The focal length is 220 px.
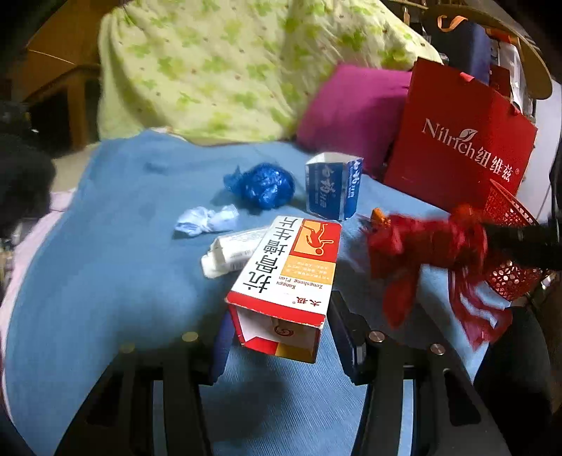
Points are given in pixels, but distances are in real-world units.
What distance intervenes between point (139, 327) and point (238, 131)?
29.68 inches

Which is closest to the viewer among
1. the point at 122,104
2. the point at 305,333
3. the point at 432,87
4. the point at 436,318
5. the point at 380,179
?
the point at 305,333

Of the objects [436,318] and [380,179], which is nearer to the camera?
[436,318]

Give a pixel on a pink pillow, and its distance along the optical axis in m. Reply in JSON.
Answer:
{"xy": [354, 108], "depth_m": 0.447}

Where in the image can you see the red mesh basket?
(508, 218)

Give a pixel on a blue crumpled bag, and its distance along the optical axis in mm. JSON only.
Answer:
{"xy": [266, 184], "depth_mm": 280}

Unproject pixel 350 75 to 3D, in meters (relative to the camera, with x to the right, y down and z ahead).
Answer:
(0.215, -0.506, 0.494)

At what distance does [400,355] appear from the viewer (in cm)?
6.3

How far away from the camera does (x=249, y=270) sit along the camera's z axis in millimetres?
109

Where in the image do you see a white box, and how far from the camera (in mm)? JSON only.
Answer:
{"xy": [231, 252], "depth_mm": 212}

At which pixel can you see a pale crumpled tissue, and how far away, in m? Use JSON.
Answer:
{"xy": [206, 221], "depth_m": 0.259}

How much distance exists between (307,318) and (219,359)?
41 mm

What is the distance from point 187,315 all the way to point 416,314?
0.229m

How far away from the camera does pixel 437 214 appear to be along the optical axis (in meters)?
0.375

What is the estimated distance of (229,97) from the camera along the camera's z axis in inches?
28.79

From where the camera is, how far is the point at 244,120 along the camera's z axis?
2.420 feet

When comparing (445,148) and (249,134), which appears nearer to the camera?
(445,148)

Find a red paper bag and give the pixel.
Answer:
(463, 140)

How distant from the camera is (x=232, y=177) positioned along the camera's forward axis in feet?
0.985

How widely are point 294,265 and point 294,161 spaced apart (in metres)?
0.451

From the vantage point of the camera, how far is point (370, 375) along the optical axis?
0.207 ft

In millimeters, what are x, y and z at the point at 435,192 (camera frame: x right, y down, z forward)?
(342, -108, 379)

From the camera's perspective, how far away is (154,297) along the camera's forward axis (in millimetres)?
186
